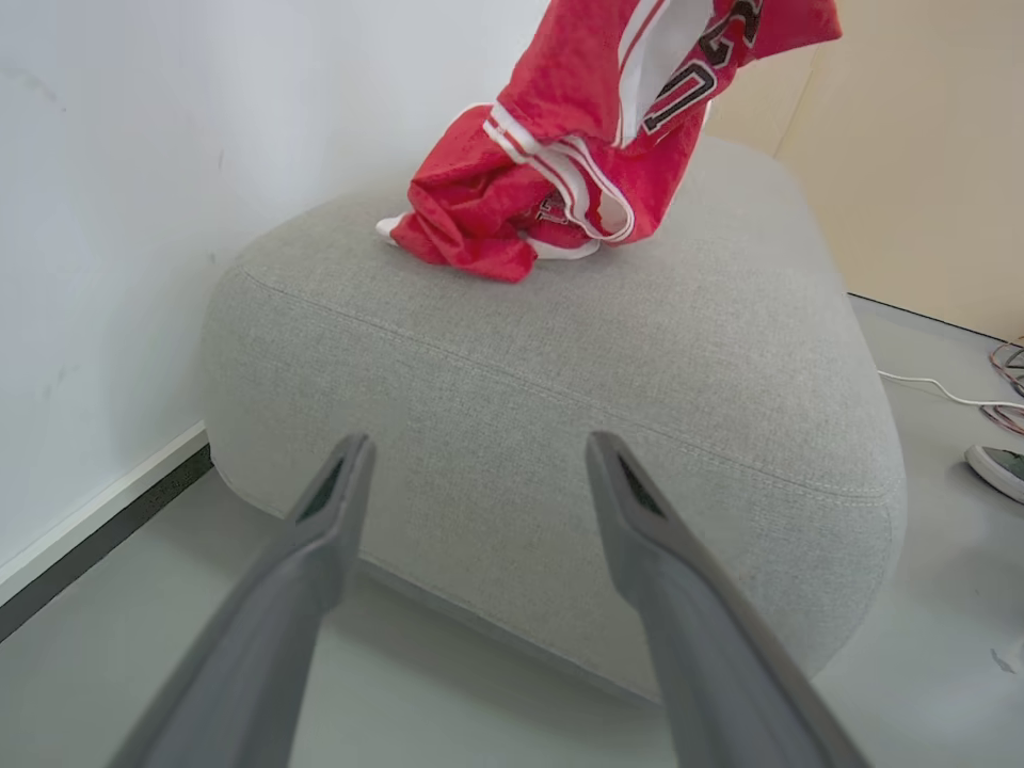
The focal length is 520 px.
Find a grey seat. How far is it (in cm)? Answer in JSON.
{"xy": [676, 342], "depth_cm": 36.4}
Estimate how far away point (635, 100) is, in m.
0.281
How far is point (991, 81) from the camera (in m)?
1.090
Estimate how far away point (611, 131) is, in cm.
29.0
